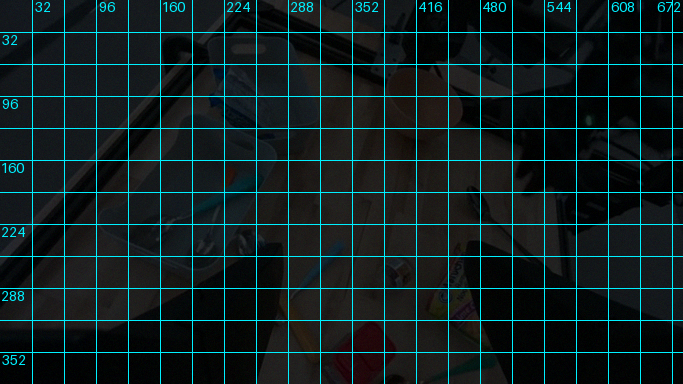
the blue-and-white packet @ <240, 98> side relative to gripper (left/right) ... Left
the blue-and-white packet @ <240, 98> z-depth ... 0.497 m
